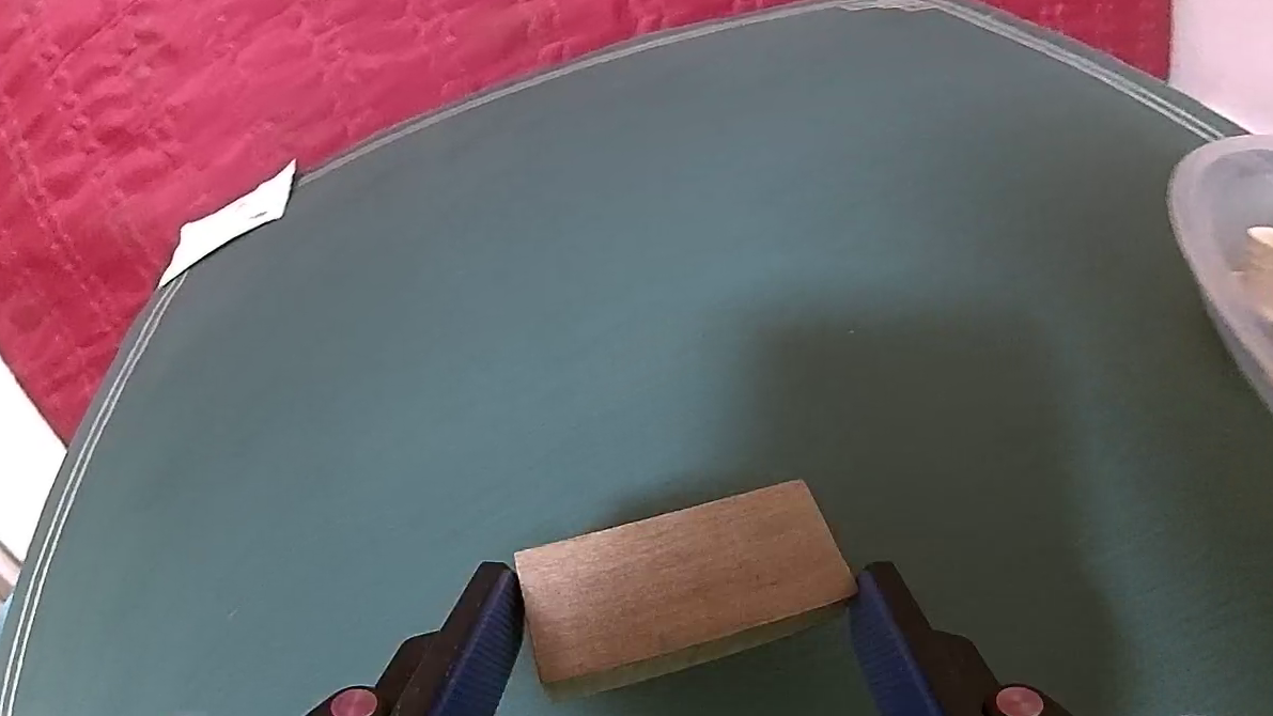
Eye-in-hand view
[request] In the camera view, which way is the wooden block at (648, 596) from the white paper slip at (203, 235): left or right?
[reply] right
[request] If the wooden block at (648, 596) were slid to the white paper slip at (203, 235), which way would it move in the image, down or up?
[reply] up
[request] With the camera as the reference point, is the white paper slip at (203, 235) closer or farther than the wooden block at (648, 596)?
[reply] farther
